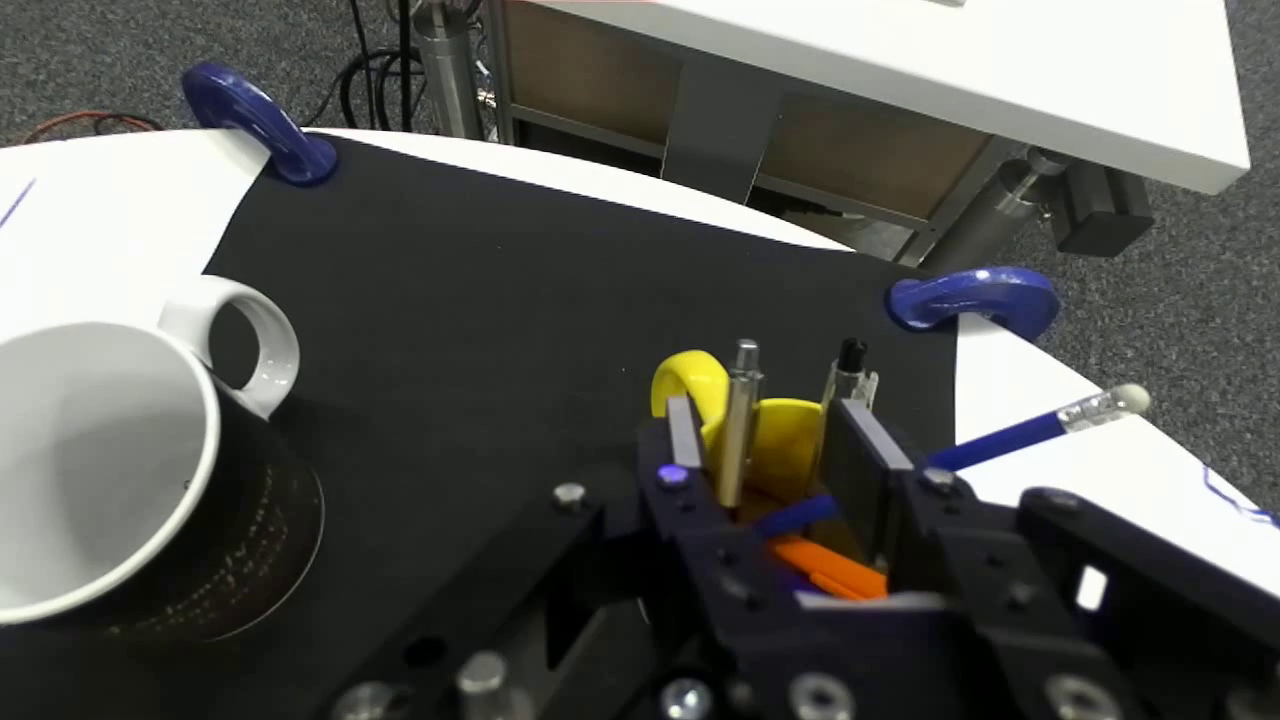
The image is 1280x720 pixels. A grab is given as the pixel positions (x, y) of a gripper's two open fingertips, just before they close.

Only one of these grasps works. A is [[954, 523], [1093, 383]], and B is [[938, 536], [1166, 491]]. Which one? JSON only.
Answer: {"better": "A", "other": "slips"}

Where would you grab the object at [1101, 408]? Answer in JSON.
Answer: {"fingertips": [[994, 395], [1034, 497]]}

